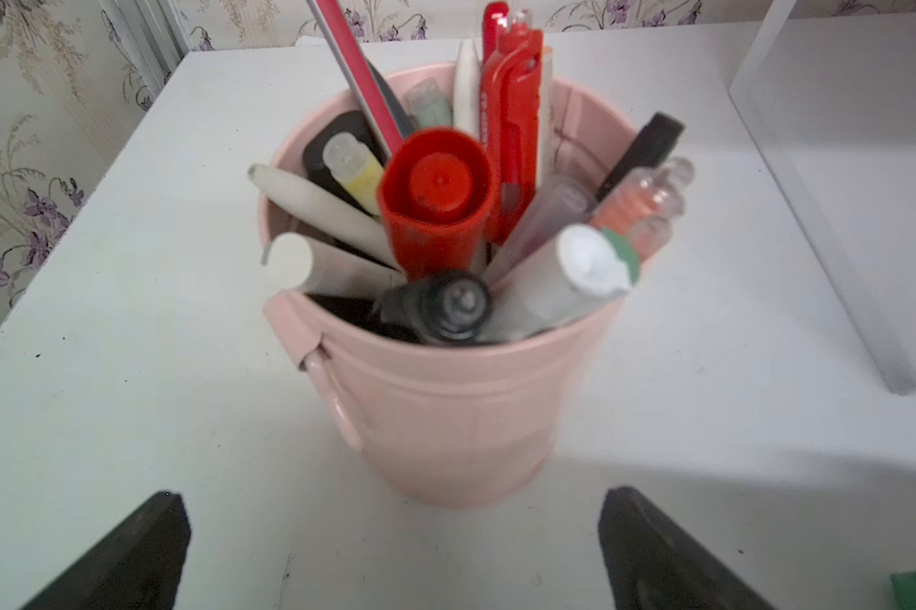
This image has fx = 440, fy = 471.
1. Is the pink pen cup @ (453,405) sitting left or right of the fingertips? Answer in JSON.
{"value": "right"}
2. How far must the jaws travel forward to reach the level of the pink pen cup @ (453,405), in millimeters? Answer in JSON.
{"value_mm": 6}
